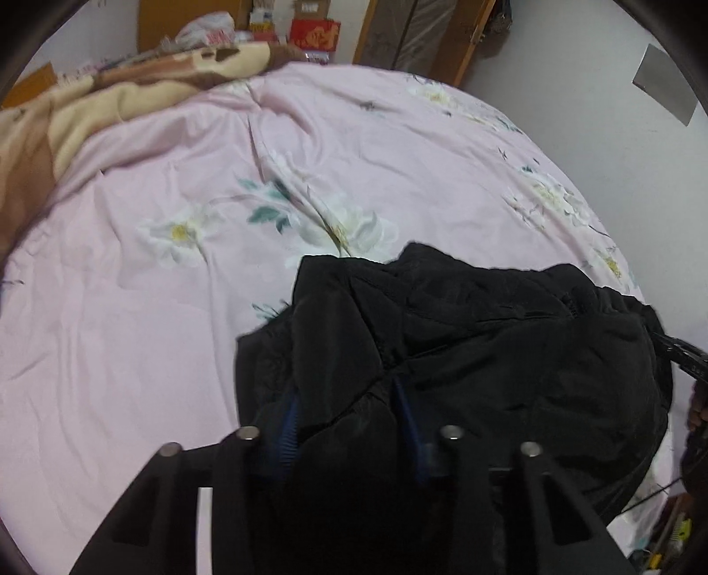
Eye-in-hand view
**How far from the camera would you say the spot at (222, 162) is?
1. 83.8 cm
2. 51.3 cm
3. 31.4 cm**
3. 31.4 cm

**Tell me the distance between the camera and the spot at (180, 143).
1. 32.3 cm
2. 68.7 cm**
1. 32.3 cm

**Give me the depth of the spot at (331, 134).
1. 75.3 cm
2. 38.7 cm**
2. 38.7 cm

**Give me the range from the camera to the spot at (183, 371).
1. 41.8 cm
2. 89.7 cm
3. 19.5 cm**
3. 19.5 cm

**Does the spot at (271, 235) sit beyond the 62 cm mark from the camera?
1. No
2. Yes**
1. No

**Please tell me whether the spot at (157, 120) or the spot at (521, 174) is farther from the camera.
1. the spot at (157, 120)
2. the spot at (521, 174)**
2. the spot at (521, 174)

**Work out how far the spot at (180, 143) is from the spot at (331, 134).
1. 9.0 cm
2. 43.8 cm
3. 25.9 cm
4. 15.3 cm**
3. 25.9 cm

